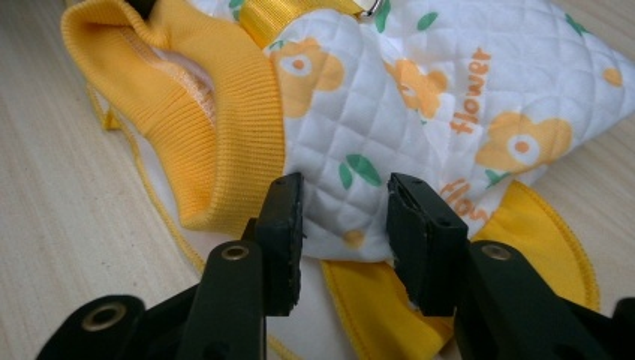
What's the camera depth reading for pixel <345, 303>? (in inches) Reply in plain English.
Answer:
From the lens, pixel <345, 303> is about 4.3 inches away.
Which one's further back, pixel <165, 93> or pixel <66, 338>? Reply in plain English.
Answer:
Between pixel <165, 93> and pixel <66, 338>, the greater distance from the camera belongs to pixel <165, 93>.
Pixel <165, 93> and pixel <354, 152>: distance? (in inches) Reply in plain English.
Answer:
Pixel <165, 93> and pixel <354, 152> sit about 3.0 inches from each other.
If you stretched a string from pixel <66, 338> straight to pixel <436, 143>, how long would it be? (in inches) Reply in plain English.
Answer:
The direct distance between pixel <66, 338> and pixel <436, 143> works out to 3.8 inches.
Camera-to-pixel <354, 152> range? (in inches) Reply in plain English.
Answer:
The estimated depth of pixel <354, 152> from the camera is 3.7 inches.
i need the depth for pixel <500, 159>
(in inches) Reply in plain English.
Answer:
The camera's distance to pixel <500, 159> comes out to 4.3 inches.
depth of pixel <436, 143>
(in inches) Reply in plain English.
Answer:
From the lens, pixel <436, 143> is about 3.9 inches away.
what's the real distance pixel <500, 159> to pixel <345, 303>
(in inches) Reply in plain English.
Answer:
The actual distance between pixel <500, 159> and pixel <345, 303> is close to 2.8 inches.
